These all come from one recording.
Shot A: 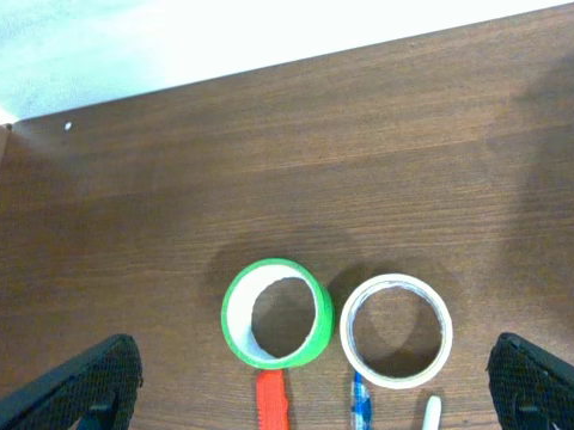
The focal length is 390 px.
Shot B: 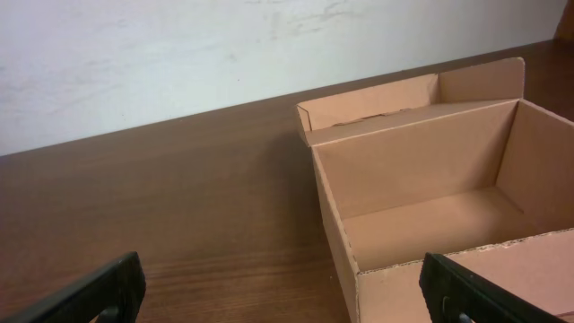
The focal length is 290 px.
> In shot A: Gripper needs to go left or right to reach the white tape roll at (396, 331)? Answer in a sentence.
To grasp the white tape roll at (396, 331), the jaws have to slide right.
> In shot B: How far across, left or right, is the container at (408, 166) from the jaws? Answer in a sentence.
Measured sideways from the fingers, the position of the container at (408, 166) is 12.0 cm right.
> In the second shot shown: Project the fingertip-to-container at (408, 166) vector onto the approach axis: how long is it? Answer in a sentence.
The container at (408, 166) lies ahead of the gripper tips, along the gripper axis, by 18.4 cm.
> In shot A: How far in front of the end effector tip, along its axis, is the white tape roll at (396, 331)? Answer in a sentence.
For the fingertips to be even with the white tape roll at (396, 331), the arm must advance 19.2 cm.
